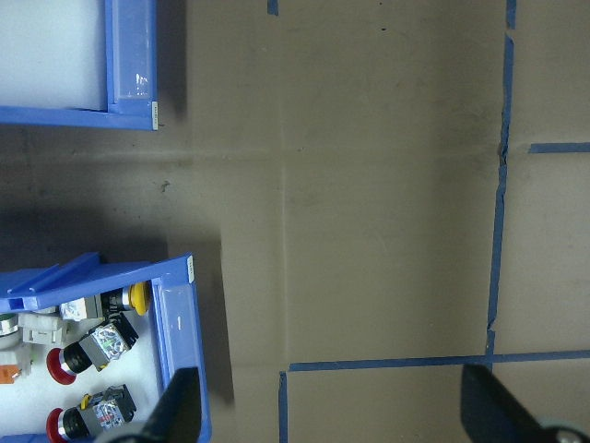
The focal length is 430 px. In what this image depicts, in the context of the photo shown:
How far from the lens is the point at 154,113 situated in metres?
0.386

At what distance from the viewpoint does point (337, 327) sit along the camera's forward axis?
0.476 m

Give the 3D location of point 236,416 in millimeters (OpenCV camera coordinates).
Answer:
(-72, 225, 491)

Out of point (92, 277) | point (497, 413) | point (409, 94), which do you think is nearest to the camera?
point (497, 413)

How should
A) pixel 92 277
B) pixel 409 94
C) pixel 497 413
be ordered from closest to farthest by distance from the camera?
pixel 497 413 < pixel 92 277 < pixel 409 94

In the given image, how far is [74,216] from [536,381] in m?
0.550

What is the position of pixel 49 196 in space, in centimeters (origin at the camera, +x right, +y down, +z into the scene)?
(-25.6, -2.5, 43.7)

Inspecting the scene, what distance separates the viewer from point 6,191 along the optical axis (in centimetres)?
43.5

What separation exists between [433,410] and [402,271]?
0.176 meters

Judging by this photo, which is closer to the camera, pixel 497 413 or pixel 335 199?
pixel 497 413

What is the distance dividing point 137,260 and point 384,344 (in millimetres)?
287

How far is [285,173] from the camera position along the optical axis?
17.42 inches

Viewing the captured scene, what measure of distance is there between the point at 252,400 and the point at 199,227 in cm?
20.8

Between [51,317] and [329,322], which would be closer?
[51,317]

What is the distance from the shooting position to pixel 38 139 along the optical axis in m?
0.427

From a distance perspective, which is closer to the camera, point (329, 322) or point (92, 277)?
point (92, 277)

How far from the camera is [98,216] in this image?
1.452 feet

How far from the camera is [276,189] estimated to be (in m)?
0.445

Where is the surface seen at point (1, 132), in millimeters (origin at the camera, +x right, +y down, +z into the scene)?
(-297, -88, 424)

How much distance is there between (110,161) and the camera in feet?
1.421

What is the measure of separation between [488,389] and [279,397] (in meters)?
0.401

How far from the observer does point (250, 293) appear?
465mm

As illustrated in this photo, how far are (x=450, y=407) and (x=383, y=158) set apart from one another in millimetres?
304
